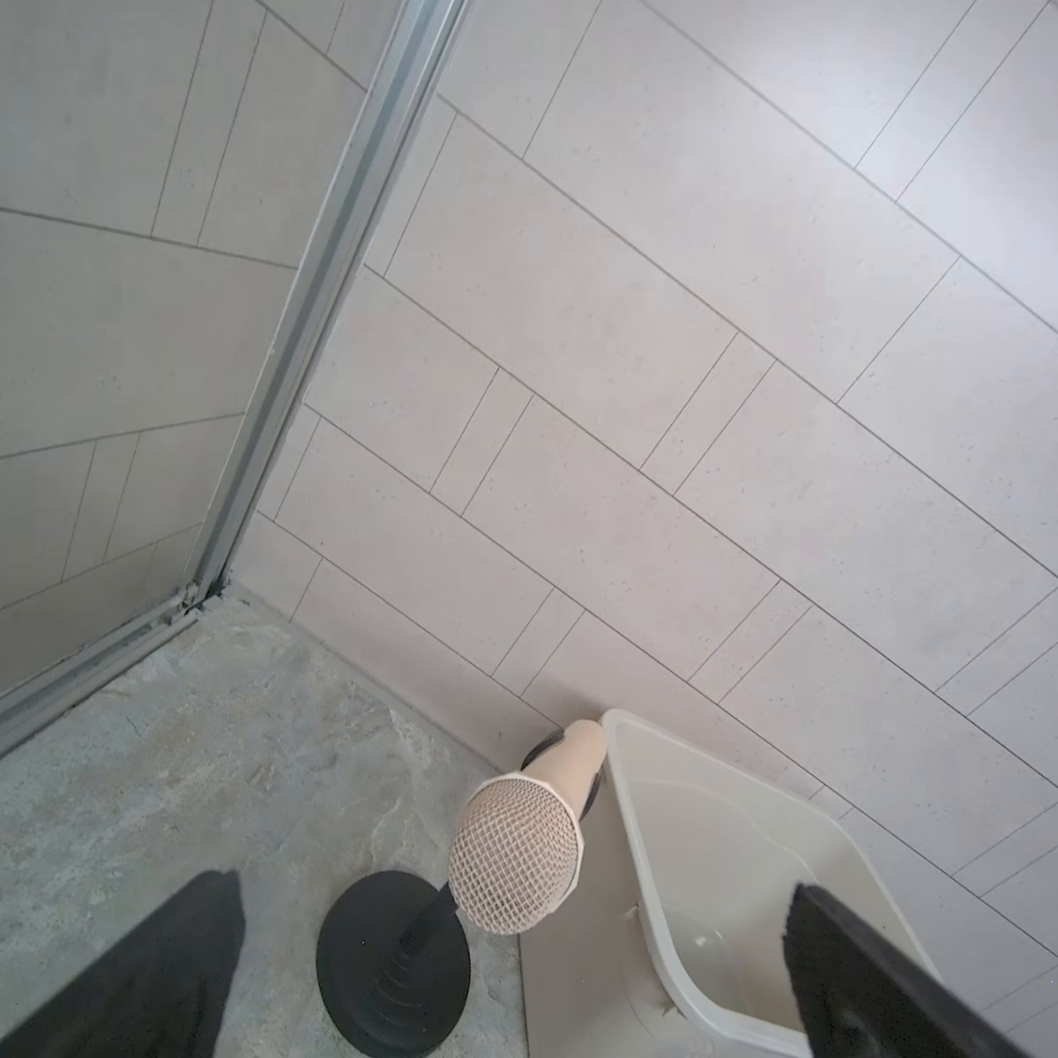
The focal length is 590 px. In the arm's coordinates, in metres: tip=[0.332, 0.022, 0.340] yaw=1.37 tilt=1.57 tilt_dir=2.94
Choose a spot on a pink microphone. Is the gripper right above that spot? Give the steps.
Pink microphone: pixel (514, 852)
Spot straight below the gripper: below the picture
Offset right in the picture ≈ 0.044 m
Offset up in the picture ≈ 0.072 m
Picture right, in the arm's axes = (cos(yaw), sin(yaw)) = (cos(1.37), sin(1.37)) = (0.199, 0.980)
Picture up, in the arm's axes = (-sin(yaw), cos(yaw)) = (-0.980, 0.199)
Move = offset right × picture right + offset up × picture up = 0.044 × (0.199, 0.980) + 0.072 × (-0.980, 0.199) = (-0.062, 0.057) m
Target = tip + move = (0.332, 0.022) + (-0.062, 0.057) = (0.270, 0.079) m
Distance to move = √((-0.062)² + 0.057²) = 0.084 m
Lined up (within 0.02 m)? 0.084 ≥ 0.02, so no
